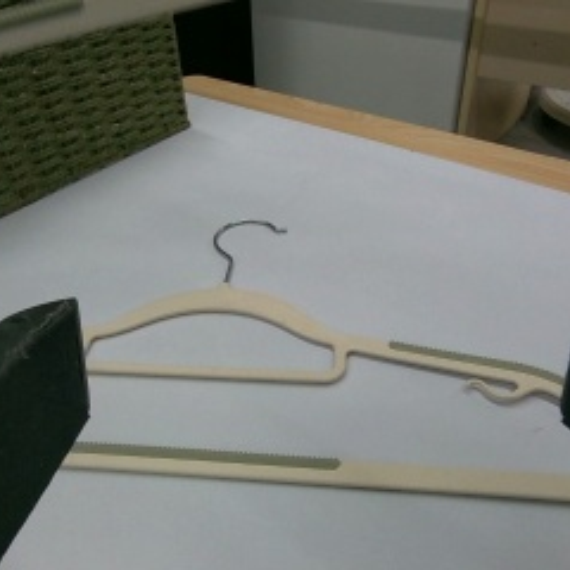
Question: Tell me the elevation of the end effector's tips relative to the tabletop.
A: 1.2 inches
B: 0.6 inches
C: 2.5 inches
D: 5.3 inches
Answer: D

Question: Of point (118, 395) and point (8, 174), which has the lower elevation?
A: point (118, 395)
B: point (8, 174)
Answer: A

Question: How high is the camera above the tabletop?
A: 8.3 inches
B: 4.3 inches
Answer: A

